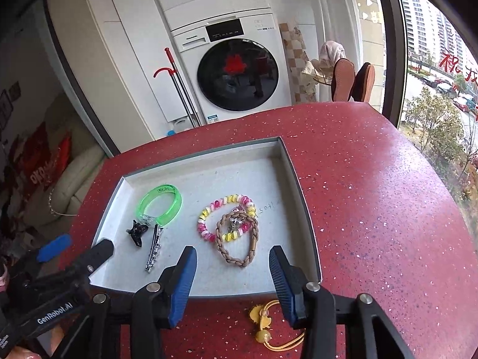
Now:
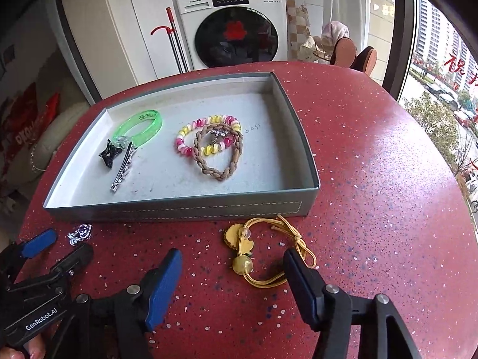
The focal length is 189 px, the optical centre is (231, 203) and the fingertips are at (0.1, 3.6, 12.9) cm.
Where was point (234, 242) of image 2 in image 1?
[256, 320]
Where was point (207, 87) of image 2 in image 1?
[219, 157]
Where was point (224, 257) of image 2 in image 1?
[249, 329]
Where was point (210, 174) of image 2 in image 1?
[233, 263]
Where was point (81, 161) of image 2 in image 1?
[110, 232]
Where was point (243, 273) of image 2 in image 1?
[263, 342]
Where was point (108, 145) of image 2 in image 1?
[134, 224]
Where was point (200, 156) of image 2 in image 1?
[223, 246]
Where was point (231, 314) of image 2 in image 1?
out of view
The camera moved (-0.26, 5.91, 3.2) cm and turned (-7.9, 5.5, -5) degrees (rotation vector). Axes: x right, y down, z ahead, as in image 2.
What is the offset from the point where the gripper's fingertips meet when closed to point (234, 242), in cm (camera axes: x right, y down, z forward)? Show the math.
In image 1: (256, 320)
Lens distortion: too large to triangulate
Estimated depth ≈ 13.2 cm
Right of the camera = (x - centre x) · depth / focal length = (234 - 231) · 13.2 / 189 = 0.2 cm
Down from the camera = (y - centre y) · depth / focal length = (242 - 203) · 13.2 / 189 = 2.7 cm
Offset = (right, down, depth) - fingertips = (0.2, 2.7, 13.2) - (0.1, 3.6, 12.9) = (0.1, -0.9, 0.3) cm
Is that point where the fingertips would close? maybe
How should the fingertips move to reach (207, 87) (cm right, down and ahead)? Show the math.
In image 1: (219, 157)
Lens distortion: too large to triangulate
Estimated depth ≈ 24.1 cm
Right of the camera ≈ -3.5 cm
Down from the camera ≈ -17.2 cm
Offset = (right, down, depth) - fingertips = (-3.5, -17.2, 24.1) - (0.1, 3.6, 12.9) = (-3.6, -20.8, 11.2) cm
Is that point where the fingertips would close? no
